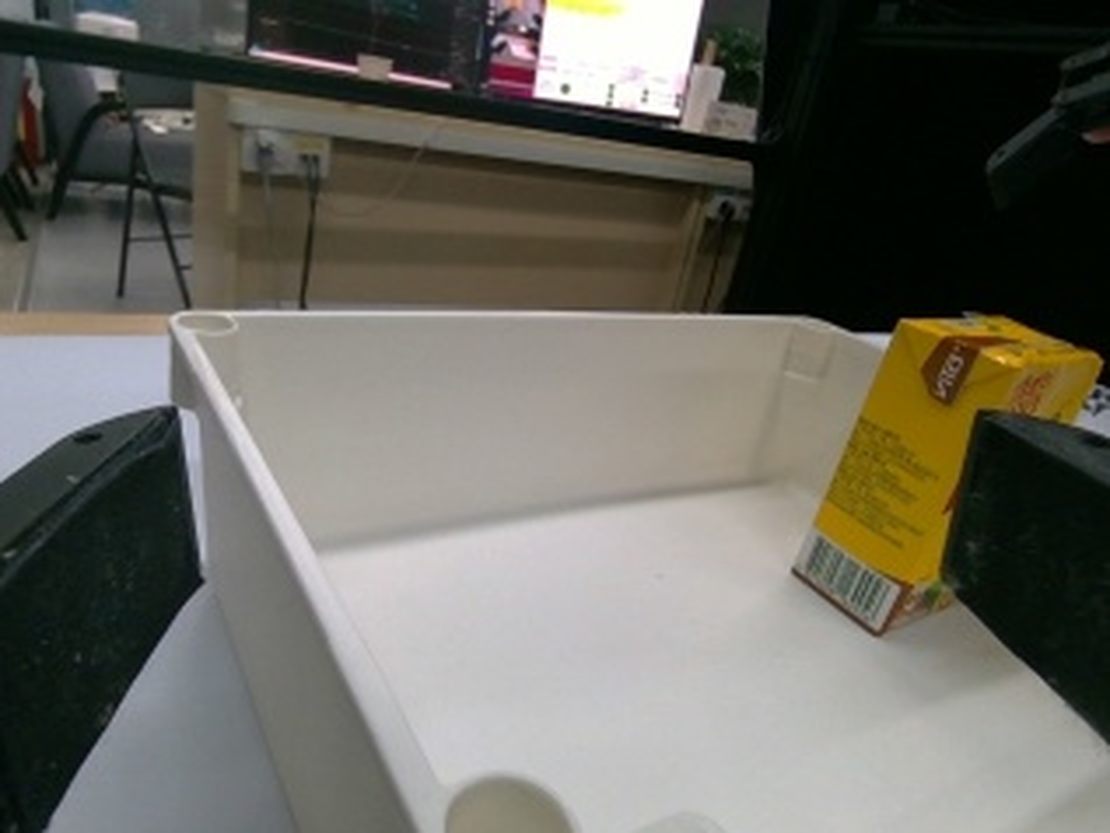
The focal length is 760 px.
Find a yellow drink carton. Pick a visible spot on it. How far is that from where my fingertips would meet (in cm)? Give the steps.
Where the fingertips would meet: at (558, 433), depth ≈ 11.2 cm
Yellow drink carton: at (971, 362), depth ≈ 23.9 cm
Forward = object depth − fingertip depth = 23.9 − 11.2 = 12.7 cm
Right of the fingertips ≈ 14.2 cm
Down from the fingertips ≈ -2.0 cm
Distance = √(forward² + right² + down²) = √(12.7² + 14.2² + (-2.0)²) = 19.2 cm
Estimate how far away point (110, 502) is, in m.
0.076
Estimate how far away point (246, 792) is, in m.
0.183
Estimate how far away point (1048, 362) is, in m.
0.241
